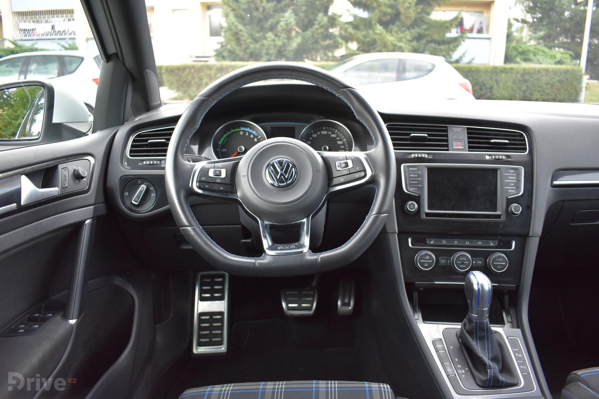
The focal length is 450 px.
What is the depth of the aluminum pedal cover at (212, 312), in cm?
116.1
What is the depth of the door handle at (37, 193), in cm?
72.9
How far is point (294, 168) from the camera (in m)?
0.707
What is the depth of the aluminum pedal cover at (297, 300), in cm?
118.3
